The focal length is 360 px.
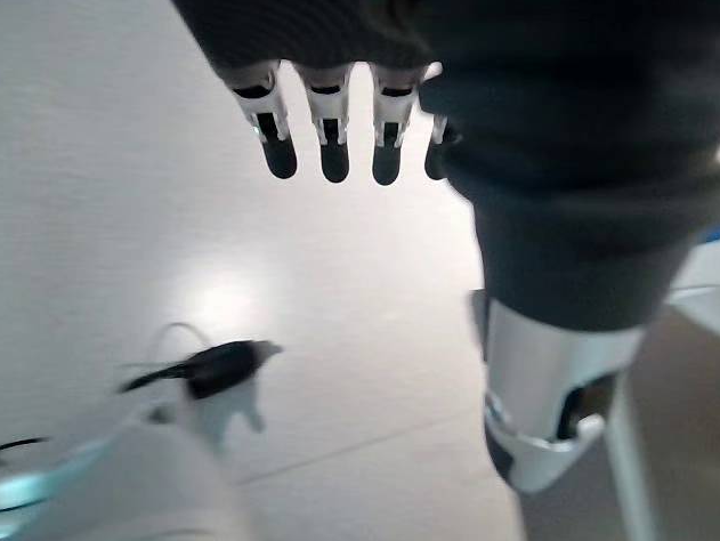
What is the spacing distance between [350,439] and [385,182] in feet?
1.570

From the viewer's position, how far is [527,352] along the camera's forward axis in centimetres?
5.9

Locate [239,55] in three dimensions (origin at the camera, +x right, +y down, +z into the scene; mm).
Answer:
(-28, -49, 86)

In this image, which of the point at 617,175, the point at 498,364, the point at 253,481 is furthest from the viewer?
the point at 253,481

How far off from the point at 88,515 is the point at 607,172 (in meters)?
0.243

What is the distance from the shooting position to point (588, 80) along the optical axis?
0.041 metres

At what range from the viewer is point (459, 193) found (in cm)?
6.5

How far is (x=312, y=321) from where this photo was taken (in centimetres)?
59.1

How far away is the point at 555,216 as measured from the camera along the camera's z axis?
0.048 m

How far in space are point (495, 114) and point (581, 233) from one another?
2.0cm

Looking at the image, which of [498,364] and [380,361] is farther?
[380,361]

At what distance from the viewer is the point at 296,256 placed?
607 millimetres

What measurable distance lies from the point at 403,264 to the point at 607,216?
23.34 inches

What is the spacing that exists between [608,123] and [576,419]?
4.7cm

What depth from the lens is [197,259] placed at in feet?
1.907

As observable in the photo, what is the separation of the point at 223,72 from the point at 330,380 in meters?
0.533

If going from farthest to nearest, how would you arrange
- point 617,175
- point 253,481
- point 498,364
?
point 253,481, point 498,364, point 617,175

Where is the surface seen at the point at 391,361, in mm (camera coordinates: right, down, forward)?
(53, 155, 602)

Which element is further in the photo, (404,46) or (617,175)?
(404,46)

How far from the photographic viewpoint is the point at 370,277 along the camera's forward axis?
621 millimetres

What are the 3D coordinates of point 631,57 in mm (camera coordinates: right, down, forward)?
(29, -23, 39)

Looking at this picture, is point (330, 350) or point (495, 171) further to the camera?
point (330, 350)

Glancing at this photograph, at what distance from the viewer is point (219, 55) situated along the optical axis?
0.287 feet
